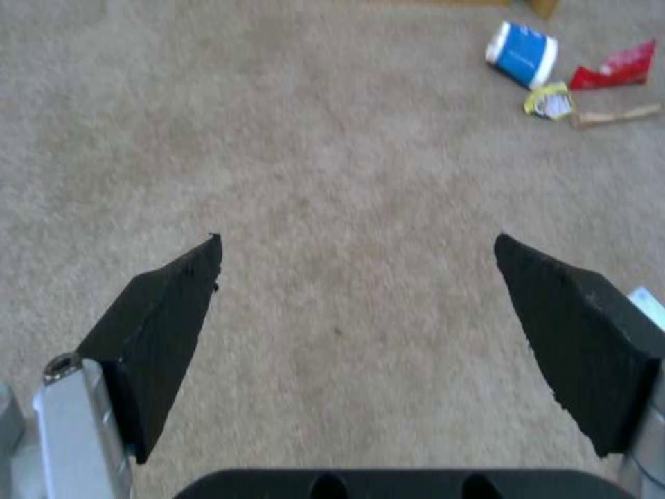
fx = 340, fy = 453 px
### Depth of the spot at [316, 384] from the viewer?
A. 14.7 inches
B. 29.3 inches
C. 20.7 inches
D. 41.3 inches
A

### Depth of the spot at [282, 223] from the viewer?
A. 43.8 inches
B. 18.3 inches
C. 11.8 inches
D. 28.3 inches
B

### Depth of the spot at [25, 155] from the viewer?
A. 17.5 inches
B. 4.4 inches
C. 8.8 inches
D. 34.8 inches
A

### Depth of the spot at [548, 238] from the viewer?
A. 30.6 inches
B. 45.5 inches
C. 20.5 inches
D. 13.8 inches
C

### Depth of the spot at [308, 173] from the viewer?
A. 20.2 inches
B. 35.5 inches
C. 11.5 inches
A

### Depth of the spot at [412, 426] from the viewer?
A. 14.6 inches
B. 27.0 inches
A

